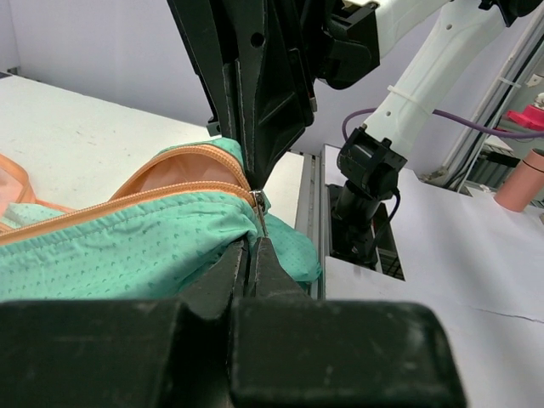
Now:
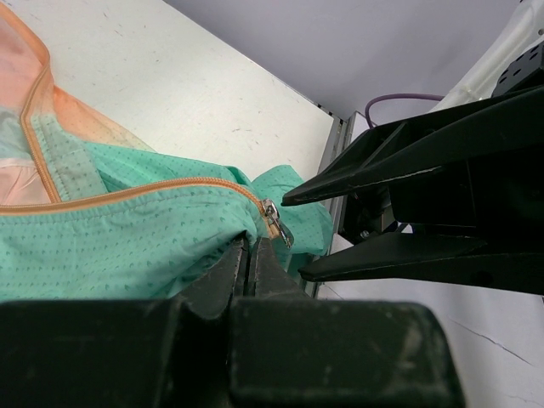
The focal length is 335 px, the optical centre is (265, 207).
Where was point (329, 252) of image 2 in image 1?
[324, 275]
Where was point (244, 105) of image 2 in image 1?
hidden
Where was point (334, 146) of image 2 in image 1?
[311, 180]
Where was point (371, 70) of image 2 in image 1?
[323, 104]
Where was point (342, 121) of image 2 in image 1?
[315, 156]
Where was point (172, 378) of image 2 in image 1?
on the gripper
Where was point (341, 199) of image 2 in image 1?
[326, 224]
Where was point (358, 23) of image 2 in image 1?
hidden
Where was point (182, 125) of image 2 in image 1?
hidden
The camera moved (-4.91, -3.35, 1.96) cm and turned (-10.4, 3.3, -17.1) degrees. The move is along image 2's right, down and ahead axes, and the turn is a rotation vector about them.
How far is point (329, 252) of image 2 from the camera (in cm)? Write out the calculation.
In image 1: (324, 275)
Lens distortion: small
Without the rotation = (324, 275) rotated by (10.4, -3.3, 17.1) degrees = (290, 225)
Parallax in x = 290 - 329 = -39 px
Pixels from centre = 290 - 265 = 25 px
Depth = (focal length × move right - pixels from centre × move ahead) / parallax = (335 × (-4.91) - 25 × 1.96) / (-39) = (-1644.85 - 49) / (-39) = -1693.85 / (-39) = 43.4 cm
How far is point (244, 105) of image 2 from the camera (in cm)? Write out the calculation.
In image 1: hidden, so can't triangulate
Estimated depth ≈ 55.0 cm
